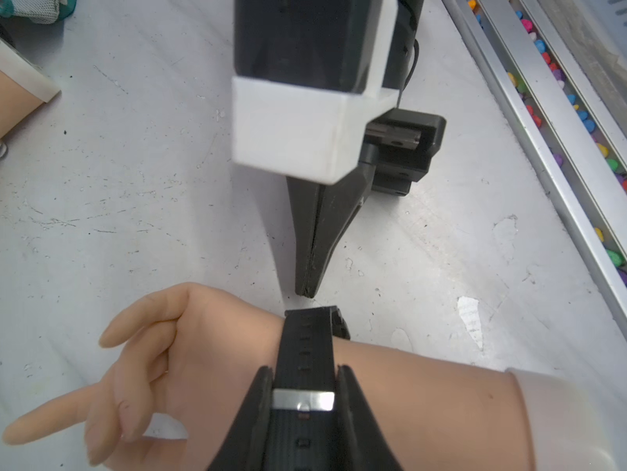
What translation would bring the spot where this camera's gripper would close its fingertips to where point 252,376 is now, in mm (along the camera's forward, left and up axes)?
(19, 24, -8)

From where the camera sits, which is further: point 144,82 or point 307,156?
point 144,82

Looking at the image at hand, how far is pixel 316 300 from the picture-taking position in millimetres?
183

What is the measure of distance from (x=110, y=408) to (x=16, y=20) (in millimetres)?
410

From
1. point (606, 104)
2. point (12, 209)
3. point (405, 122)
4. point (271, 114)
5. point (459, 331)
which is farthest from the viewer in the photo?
point (12, 209)

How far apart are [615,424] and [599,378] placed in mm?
22

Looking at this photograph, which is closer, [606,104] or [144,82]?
[606,104]

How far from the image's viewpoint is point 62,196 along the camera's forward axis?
0.221 m

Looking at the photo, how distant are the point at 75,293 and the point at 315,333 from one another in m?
0.206

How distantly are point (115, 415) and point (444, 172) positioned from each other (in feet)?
0.736

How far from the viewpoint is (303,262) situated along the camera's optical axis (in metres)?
0.153

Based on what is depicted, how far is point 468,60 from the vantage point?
8.41 inches

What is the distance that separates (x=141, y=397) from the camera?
10.6 centimetres

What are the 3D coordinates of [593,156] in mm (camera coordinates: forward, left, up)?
(190, -197, 52)

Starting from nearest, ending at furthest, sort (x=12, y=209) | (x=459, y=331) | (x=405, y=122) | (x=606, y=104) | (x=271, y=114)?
1. (x=271, y=114)
2. (x=405, y=122)
3. (x=459, y=331)
4. (x=606, y=104)
5. (x=12, y=209)

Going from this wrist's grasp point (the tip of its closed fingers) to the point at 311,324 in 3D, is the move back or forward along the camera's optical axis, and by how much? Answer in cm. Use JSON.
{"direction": "forward", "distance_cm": 1.9}

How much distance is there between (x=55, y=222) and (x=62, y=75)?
14.5 cm

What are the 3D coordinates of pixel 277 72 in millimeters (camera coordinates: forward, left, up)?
(58, 8, 34)

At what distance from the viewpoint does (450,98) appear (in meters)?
0.207

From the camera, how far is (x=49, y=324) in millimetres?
197

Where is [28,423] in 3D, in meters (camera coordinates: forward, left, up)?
(0.113, 0.124, -0.077)

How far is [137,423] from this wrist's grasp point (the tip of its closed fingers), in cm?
6.8

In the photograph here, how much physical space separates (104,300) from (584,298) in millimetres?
329

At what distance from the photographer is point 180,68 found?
239 millimetres

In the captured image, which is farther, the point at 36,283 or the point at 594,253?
the point at 36,283

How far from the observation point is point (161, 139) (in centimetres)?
22.5

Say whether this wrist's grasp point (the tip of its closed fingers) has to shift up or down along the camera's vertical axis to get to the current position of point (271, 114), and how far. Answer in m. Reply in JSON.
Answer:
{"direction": "up", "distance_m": 0.076}
